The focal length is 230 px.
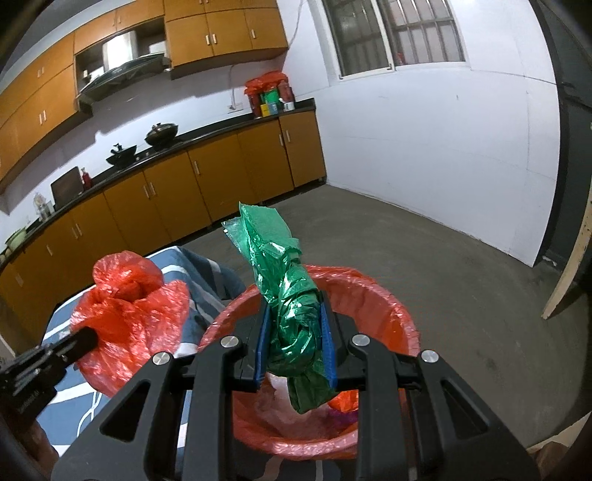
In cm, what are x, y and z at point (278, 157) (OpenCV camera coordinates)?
(-15.7, -71.8, 187.4)

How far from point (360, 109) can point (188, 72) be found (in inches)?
64.14

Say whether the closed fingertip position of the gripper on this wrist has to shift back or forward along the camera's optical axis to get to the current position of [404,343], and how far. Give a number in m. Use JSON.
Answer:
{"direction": "forward", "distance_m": 0.102}

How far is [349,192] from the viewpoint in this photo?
6.359 feet

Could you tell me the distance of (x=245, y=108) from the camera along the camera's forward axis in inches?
80.32

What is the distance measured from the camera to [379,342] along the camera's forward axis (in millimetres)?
72

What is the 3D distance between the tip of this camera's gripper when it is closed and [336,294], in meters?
0.247

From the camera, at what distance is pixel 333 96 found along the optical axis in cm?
157.4

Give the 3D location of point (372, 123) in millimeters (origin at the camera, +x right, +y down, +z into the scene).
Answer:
(531, -833, 1394)

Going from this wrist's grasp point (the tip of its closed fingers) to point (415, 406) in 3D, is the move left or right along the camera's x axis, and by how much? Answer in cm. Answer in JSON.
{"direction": "right", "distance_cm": 3.6}

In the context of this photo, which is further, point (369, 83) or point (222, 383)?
point (369, 83)

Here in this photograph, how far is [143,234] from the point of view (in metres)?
1.518

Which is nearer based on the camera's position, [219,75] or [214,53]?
[214,53]

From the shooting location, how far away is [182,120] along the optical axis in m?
1.781

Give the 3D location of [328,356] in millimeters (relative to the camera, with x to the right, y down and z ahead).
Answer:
(11, 40, 72)

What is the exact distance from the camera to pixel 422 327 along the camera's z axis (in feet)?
2.377

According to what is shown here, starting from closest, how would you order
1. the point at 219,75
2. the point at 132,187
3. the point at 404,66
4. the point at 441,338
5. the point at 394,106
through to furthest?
1. the point at 441,338
2. the point at 404,66
3. the point at 394,106
4. the point at 132,187
5. the point at 219,75

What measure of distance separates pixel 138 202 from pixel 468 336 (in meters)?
2.114

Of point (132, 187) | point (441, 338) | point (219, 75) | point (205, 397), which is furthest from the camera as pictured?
point (219, 75)

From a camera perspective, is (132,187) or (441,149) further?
(132,187)

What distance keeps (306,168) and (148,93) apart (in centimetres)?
176.2

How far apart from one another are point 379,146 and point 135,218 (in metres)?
1.901

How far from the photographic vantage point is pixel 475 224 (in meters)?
1.019

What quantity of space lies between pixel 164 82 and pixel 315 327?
248.8cm

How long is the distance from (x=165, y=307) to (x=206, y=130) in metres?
2.256

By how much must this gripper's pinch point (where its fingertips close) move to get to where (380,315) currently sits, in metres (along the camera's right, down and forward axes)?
(0.120, 0.071, 0.175)

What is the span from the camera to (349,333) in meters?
0.080
